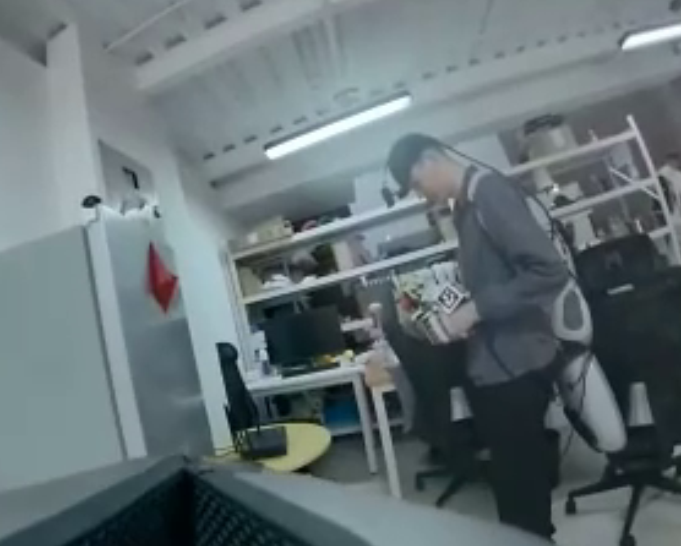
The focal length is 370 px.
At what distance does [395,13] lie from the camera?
2.399 metres

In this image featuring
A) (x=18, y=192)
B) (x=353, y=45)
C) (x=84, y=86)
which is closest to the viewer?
(x=18, y=192)

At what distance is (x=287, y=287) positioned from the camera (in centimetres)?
327.5

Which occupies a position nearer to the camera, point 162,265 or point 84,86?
point 162,265

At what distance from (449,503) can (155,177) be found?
2.399 meters

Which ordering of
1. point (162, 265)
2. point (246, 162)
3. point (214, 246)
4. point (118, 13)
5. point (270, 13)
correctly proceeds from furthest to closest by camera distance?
point (246, 162) → point (214, 246) → point (270, 13) → point (118, 13) → point (162, 265)

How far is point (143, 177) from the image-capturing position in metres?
1.699

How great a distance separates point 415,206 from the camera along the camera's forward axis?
3325 millimetres

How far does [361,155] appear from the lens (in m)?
3.764

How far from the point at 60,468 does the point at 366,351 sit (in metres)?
2.802

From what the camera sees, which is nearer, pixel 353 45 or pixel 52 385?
pixel 52 385

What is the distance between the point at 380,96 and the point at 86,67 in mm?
2727

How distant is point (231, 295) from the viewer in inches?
126.53

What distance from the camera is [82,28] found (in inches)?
55.11

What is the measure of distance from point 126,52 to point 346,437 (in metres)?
3.293

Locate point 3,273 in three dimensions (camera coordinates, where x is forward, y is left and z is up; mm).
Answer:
(597, 742, 0)

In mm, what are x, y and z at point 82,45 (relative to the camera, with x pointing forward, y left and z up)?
(1372, 1198, 1204)

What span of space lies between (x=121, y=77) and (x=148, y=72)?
22.4 centimetres

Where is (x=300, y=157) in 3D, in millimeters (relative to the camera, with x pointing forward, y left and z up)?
(3792, 373, 1188)

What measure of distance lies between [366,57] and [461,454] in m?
2.751

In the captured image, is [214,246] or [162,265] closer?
[162,265]

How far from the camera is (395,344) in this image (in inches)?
78.50

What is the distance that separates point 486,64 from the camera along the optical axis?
134.42 inches
